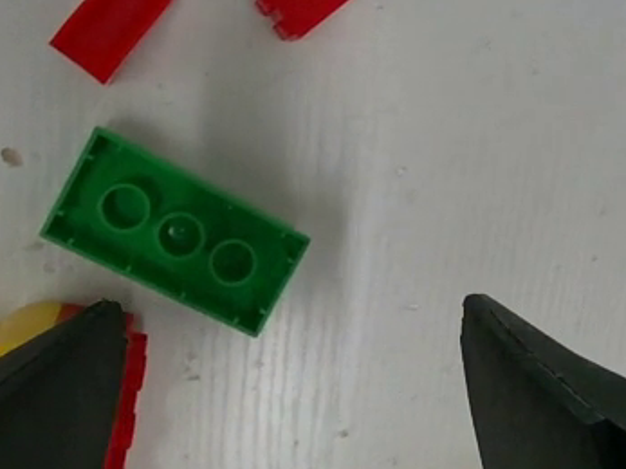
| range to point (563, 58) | 21.4 cm. |
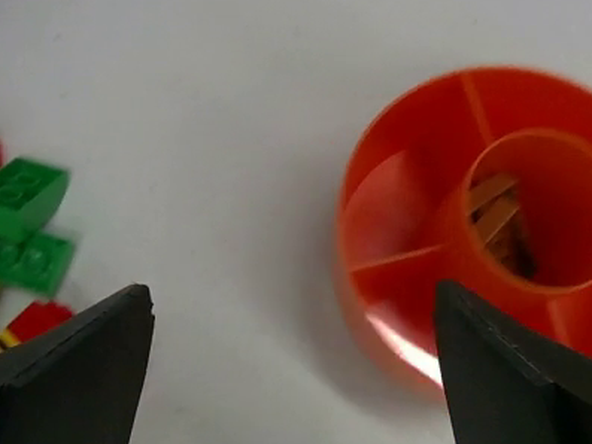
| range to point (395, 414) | 30.3 cm. |
